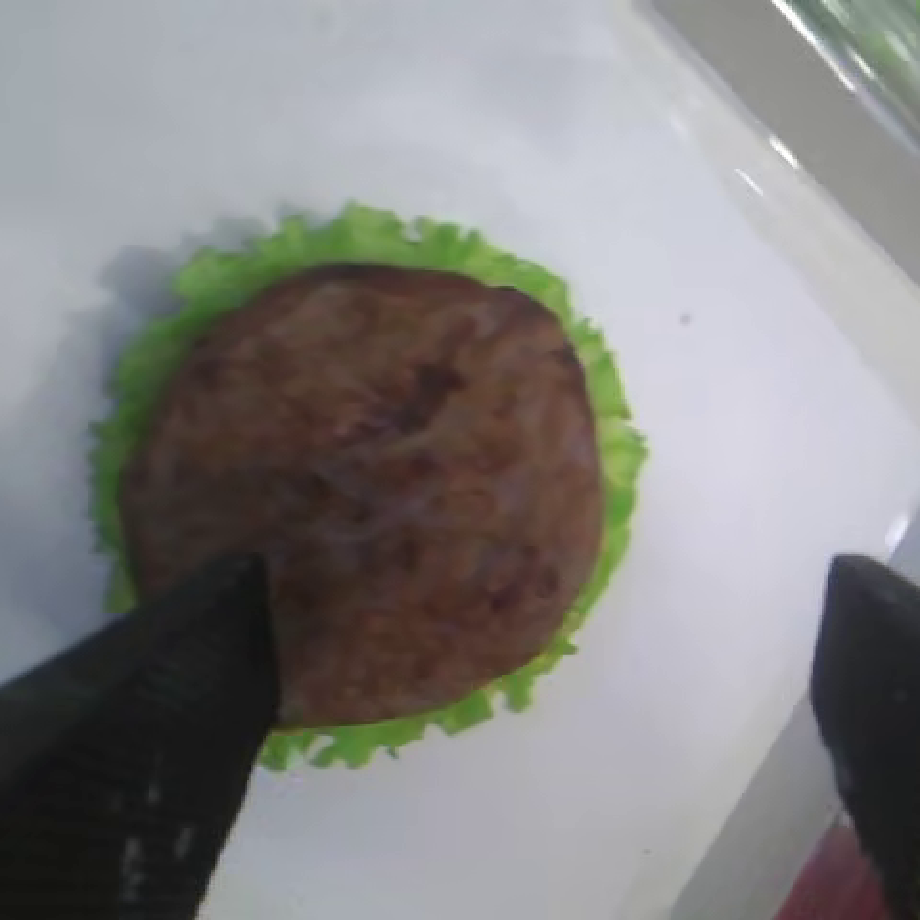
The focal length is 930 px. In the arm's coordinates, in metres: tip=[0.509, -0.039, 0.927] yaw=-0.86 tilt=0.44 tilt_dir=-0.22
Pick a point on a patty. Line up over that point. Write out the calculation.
Patty: at (367, 506)
Spot straight below the gripper: (453, 541)
Gap right in the image ≈ -0.015 m
Gap up in the image ≈ 0.007 m
Image right, in the arm's axes = (cos(yaw), sin(yaw)) = (cos(-0.86), sin(-0.86)) = (0.652, -0.758)
Image up, in the arm's axes = (-sin(yaw), cos(yaw)) = (0.758, 0.652)
Move = gap right × image right + gap up × image up = -0.015 × (0.652, -0.758) + 0.007 × (0.758, 0.652) = (-0.004, 0.016) m
Target = tip + move = (0.509, -0.039) + (-0.004, 0.016) = (0.505, -0.023) m
Distance to move = √((-0.004)² + 0.016²) = 0.016 m
Lined up before moving (within 0.02 m)? 0.016 < 0.02, so yes
